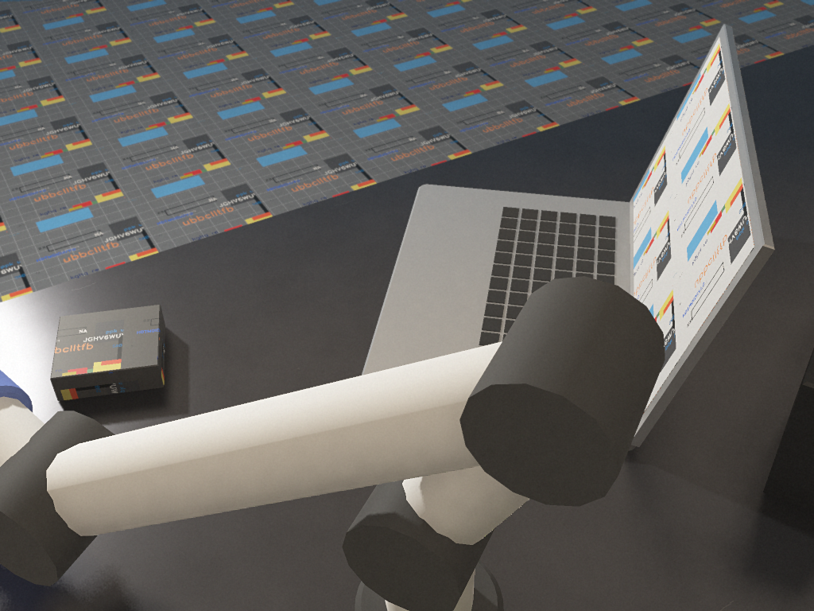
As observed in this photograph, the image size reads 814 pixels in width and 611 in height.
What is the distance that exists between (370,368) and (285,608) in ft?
0.717

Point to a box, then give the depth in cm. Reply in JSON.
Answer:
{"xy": [109, 352], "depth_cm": 77.6}

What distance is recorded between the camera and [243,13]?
303.1cm

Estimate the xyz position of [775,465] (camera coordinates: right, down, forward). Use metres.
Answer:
(0.260, 0.112, 0.670)

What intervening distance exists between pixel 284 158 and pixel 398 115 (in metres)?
0.352

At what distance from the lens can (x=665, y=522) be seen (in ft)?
2.213

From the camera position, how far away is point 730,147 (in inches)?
27.64

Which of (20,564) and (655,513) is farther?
(655,513)

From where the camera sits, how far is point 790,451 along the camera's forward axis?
0.657 m

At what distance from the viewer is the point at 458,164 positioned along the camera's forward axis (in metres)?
1.039

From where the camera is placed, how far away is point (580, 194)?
0.992 m

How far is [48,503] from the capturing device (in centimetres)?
53.4

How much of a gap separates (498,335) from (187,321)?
275 millimetres

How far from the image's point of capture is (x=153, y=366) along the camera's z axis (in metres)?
0.765

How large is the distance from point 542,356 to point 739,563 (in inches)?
13.51

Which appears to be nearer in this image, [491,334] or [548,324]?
[548,324]

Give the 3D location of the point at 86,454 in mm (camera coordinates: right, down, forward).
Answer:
(-181, 84, 536)

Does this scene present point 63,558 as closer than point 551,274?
Yes
